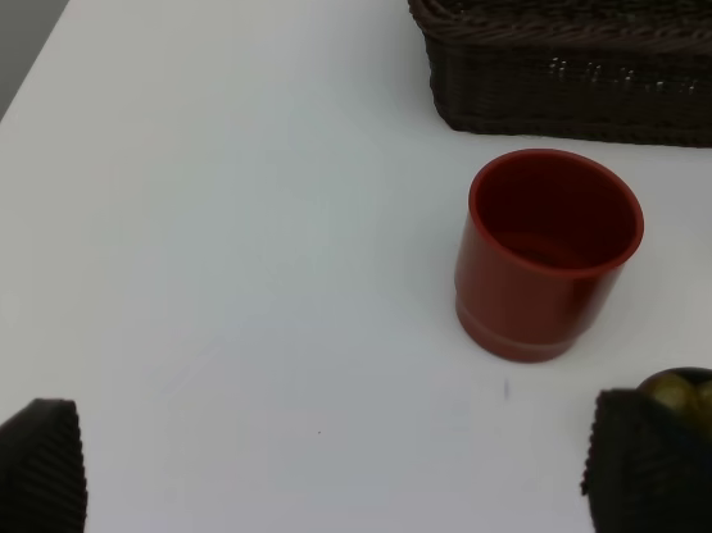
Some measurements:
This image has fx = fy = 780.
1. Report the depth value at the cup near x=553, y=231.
Around 17 in.
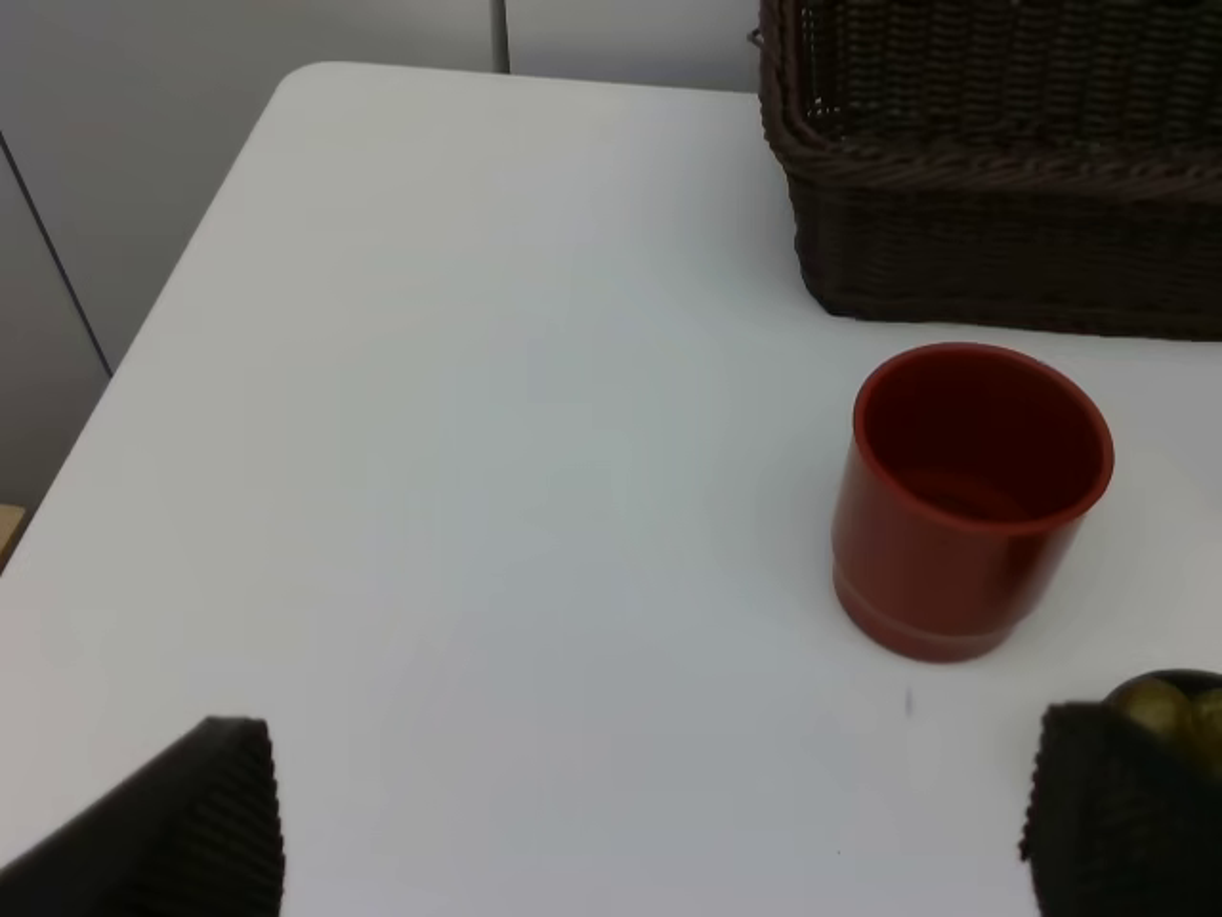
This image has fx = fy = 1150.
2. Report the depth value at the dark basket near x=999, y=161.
Around 17 in.
